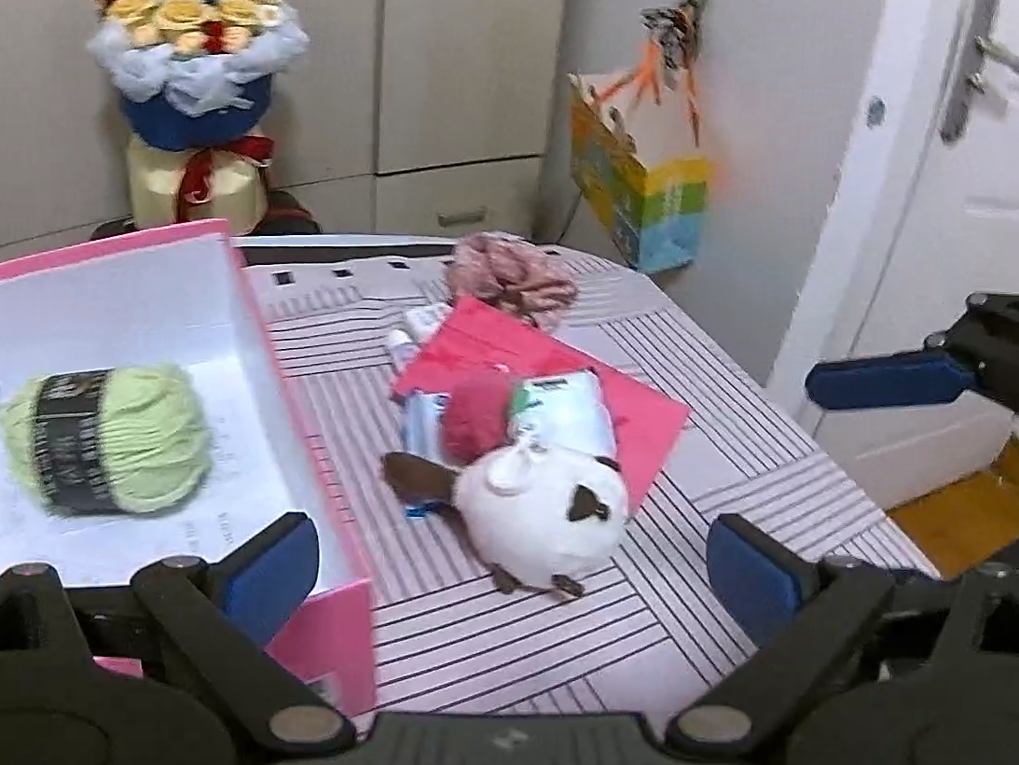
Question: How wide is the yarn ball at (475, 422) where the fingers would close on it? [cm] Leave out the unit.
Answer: 3.5

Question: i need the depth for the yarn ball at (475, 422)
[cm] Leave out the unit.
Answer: 36.2

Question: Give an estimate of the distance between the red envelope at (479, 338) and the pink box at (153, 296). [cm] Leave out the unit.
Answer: 22.4

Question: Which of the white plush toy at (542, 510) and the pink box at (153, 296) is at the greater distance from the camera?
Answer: pink box

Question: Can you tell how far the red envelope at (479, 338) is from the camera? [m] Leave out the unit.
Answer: 0.478

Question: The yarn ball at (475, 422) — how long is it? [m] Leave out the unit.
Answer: 0.050

